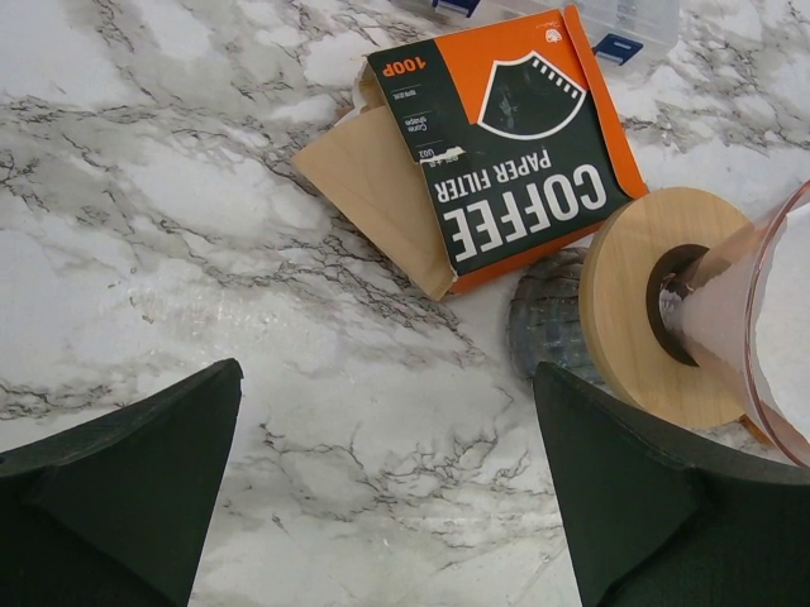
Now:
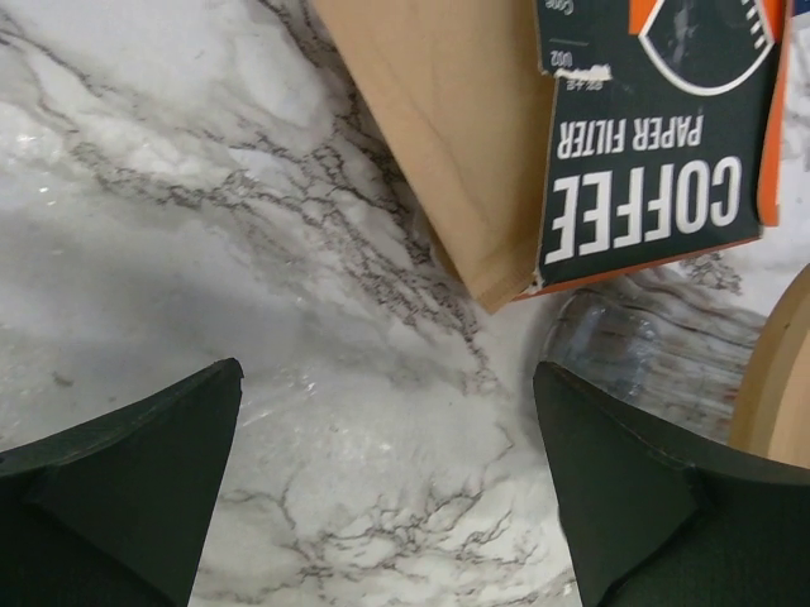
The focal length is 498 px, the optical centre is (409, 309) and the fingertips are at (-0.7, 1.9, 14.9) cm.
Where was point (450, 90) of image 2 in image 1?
[378, 186]
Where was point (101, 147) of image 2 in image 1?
[218, 266]
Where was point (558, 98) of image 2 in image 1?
[425, 173]
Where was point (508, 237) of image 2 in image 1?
[438, 254]
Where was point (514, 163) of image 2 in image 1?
[426, 212]
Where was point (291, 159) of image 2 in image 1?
[312, 247]
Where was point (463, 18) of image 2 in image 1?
[374, 149]
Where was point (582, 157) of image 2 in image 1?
[460, 197]
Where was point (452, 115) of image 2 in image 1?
[383, 198]
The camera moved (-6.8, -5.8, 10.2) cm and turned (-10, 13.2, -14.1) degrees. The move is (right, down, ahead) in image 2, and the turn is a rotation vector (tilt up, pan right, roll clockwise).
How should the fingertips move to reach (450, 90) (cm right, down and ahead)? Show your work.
Same point in image 1: (378, 186)
Lens distortion: small
Without the rotation = (378, 186) rotated by (10, -13.2, 14.1) degrees = (300, 63)
Disparity in x = 300 - 450 = -150 px
Pixels from centre = 300 - 409 = -109 px
Depth = (focal length * move right - pixels from centre * move ahead) / disparity = (498 * (-6.8) - (-109) * 10.2) / (-150) = (-3386.4 - (-1111.8)) / (-150) = -2274.6 / (-150) = 15.2 cm
Right of the camera = (x - centre x) * depth / focal length = (450 - 409) * 15.2 / 498 = 1.3 cm
Down from the camera = (y - centre y) * depth / focal length = (90 - 309) * 15.2 / 498 = -6.7 cm
From the fingertips = (right, down, depth) - fingertips = (1.3, -6.7, 15.2) - (-0.7, 1.9, 14.9) = (2.0, -8.6, 0.3) cm
Between the fingers? no
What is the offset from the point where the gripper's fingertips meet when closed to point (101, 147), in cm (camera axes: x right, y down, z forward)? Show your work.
Same point in image 1: (218, 266)
Lens distortion: small
Without the rotation = (218, 266) rotated by (10, -13.2, 14.1) degrees = (92, 95)
Disparity in y = 95 - 147 = -52 px
Pixels from centre = 95 - 309 = -214 px
Depth = (focal length * move down - pixels from centre * move ahead) / disparity = (498 * (-5.8) - (-214) * 10.2) / (-52) = (-2888.4 - (-2182.8)) / (-52) = -705.6 / (-52) = 13.6 cm
Right of the camera = (x - centre x) * depth / focal length = (101 - 409) * 13.6 / 498 = -8.4 cm
Down from the camera = (y - centre y) * depth / focal length = (147 - 309) * 13.6 / 498 = -4.4 cm
From the fingertips = (right, down, depth) - fingertips = (-8.4, -4.4, 13.6) - (-0.7, 1.9, 14.9) = (-7.7, -6.3, -1.3) cm
Between the fingers? no
